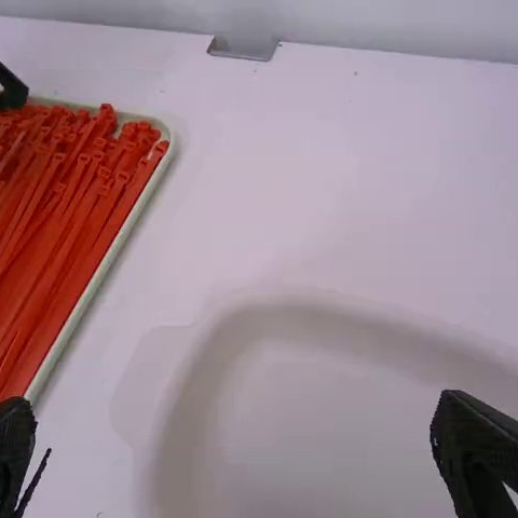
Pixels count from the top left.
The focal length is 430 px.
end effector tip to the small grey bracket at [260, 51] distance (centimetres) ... 38.7
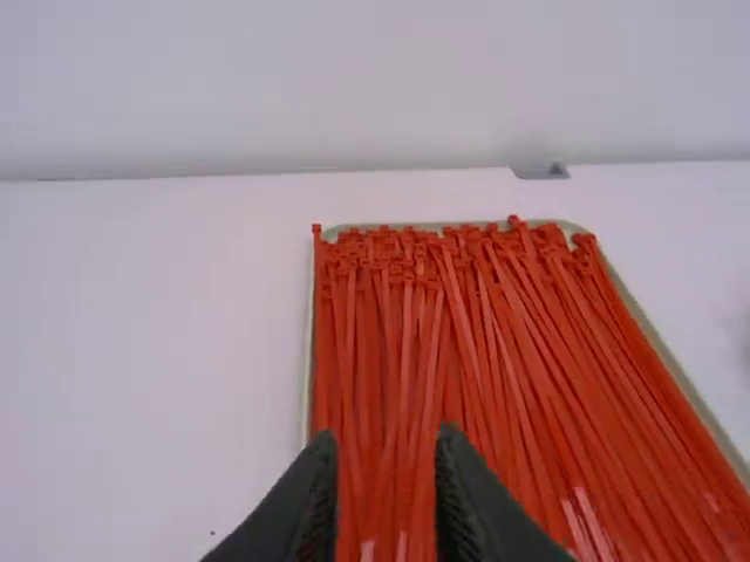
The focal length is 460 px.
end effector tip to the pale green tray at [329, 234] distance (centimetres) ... 34.8
